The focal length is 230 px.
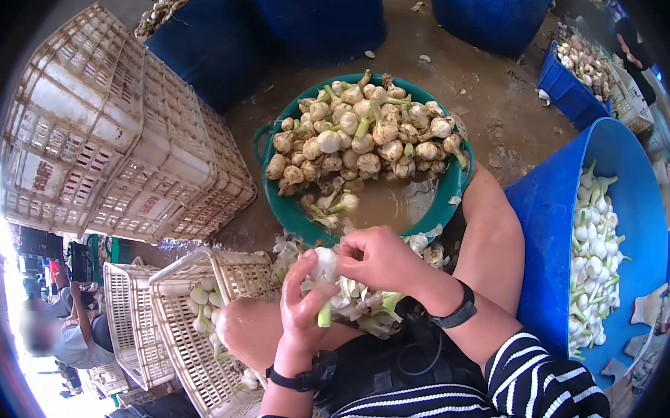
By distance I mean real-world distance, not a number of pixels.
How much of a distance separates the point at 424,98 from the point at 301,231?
507mm

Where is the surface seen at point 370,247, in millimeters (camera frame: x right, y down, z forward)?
(40, 44, 256)

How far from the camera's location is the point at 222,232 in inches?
32.64

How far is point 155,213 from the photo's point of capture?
0.48 m

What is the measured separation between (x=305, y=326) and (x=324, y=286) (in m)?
0.06

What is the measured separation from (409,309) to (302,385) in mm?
194

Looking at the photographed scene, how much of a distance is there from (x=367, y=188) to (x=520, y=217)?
41.8 cm

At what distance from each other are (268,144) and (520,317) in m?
0.78

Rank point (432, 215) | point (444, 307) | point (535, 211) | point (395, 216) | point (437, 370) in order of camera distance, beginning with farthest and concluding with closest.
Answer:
point (395, 216) > point (432, 215) > point (535, 211) > point (437, 370) > point (444, 307)

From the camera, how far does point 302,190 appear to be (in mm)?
666

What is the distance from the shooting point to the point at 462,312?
0.22 metres

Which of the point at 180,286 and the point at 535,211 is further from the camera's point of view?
the point at 180,286

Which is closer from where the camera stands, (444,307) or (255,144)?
(444,307)

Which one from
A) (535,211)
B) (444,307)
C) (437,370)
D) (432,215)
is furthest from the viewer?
(432,215)

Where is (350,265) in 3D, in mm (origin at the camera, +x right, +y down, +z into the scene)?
(18, 64, 258)

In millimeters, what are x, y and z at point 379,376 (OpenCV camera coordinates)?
(72, 270, 295)

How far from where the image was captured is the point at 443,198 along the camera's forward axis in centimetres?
56.4

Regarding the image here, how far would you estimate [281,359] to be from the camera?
27.2 cm

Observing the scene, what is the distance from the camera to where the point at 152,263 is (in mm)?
920

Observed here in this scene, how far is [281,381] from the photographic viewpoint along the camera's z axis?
258 mm

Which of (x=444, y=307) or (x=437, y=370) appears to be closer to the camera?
(x=444, y=307)

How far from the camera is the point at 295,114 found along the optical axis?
658 millimetres

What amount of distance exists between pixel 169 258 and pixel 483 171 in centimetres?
129.2
